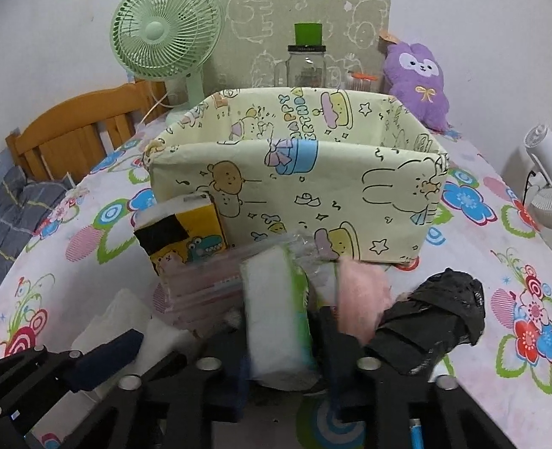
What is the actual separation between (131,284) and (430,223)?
237mm

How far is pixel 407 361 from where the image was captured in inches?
3.54

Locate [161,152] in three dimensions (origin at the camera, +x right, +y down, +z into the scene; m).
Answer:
(-0.070, -0.045, 0.145)

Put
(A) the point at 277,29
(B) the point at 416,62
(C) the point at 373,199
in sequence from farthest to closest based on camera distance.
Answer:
1. (A) the point at 277,29
2. (B) the point at 416,62
3. (C) the point at 373,199

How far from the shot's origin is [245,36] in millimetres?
500

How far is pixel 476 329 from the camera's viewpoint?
0.336 feet

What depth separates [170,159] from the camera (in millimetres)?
144

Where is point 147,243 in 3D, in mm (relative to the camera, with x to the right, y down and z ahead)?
(-76, 10, 140)

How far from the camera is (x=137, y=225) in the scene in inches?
5.42

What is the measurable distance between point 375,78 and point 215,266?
485 millimetres

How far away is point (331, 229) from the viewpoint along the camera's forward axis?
0.562ft

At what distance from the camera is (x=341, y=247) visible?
0.181 meters

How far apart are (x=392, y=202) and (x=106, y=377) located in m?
0.197

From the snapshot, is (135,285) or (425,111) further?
(425,111)

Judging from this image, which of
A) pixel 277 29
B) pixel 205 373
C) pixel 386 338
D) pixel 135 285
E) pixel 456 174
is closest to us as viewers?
pixel 205 373

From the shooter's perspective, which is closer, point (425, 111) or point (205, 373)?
point (205, 373)

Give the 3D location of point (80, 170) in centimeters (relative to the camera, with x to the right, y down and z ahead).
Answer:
(-74.2, -22.2, 77.3)

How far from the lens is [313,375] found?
7.8cm

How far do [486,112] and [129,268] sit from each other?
0.826 meters

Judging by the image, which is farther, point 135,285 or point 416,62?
point 416,62

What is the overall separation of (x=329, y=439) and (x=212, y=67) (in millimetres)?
711

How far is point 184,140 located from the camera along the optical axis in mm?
194

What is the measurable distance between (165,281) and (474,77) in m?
0.758
